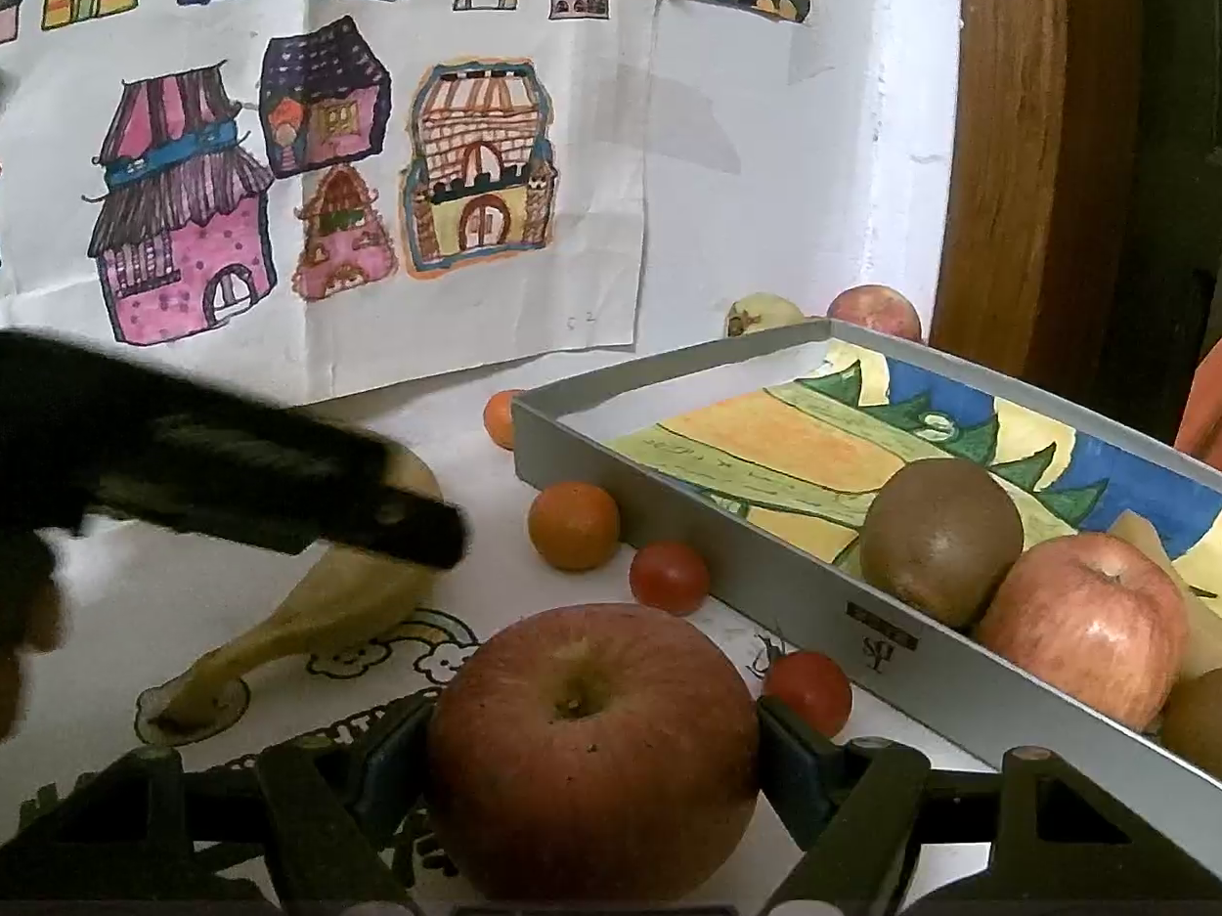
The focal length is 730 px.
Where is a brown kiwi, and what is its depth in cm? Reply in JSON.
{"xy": [939, 542], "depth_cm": 21.0}
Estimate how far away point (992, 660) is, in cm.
16.4
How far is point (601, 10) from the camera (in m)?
0.30
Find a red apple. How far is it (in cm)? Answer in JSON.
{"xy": [592, 745], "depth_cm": 10.5}
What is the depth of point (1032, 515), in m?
0.30
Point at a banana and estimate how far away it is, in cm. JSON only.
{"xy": [353, 594], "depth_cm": 21.1}
